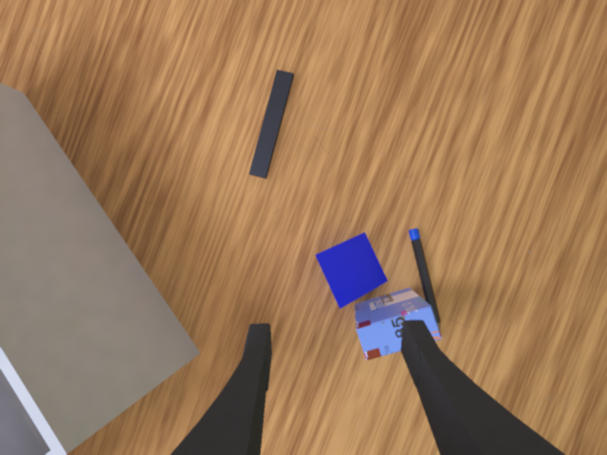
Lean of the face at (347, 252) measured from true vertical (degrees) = 52
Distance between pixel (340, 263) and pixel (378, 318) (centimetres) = 7.8
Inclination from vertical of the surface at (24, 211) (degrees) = 0
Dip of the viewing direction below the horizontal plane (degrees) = 83
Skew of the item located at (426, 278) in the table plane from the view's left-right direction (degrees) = 77
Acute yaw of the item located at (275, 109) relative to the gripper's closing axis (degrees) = 74
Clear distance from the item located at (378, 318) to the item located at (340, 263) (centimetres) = 0.7
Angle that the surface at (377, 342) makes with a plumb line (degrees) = 90
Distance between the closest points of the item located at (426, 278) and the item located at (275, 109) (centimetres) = 14.1
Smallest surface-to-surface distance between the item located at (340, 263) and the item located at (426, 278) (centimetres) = 2.8
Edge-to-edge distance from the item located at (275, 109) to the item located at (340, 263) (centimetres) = 8.7
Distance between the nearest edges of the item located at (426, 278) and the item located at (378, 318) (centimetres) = 0.9
